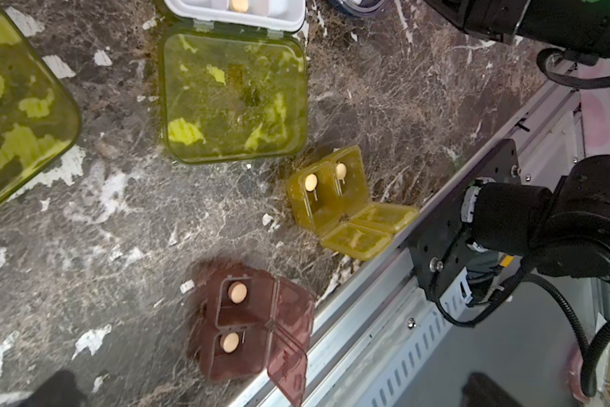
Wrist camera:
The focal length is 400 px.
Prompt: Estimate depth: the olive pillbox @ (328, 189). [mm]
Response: approximately 269 millimetres

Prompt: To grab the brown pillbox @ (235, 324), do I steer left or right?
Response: left

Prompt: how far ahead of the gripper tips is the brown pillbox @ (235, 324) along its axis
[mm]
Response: approximately 104 millimetres

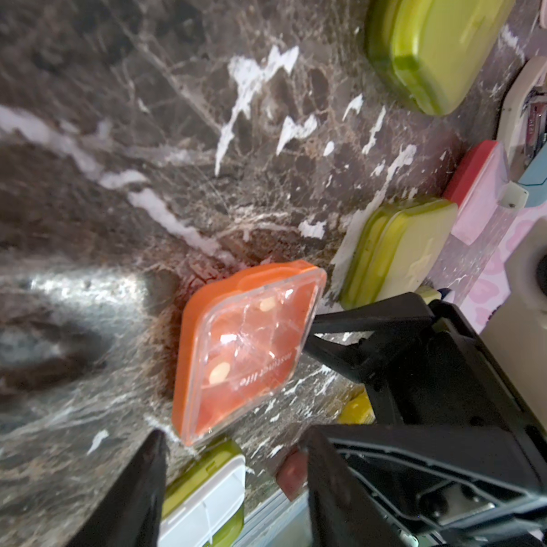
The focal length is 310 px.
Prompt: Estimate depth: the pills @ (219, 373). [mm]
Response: approximately 119 millimetres

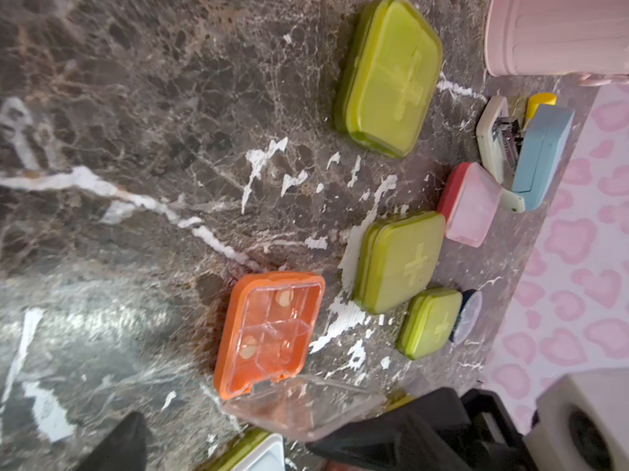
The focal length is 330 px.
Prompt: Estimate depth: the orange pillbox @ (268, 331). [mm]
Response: approximately 192 millimetres

